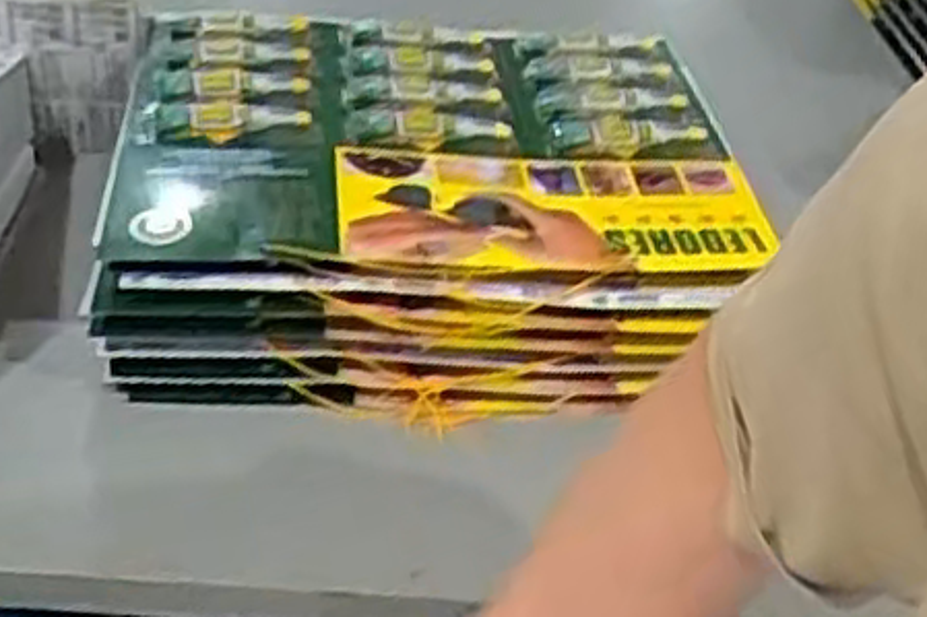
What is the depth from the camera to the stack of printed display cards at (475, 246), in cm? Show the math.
Opposite edges: (99, 207), (777, 246)
Actual span across the view ≈ 40.1 cm
Span in pixels = √((777 − 99)² + (246 − 207)²) = 679 px
Focal length ≈ 1350 px
Depth = focal length × actual span ÷ span in pixels = 1350 × 40.1 ÷ 679 = 79.7 cm
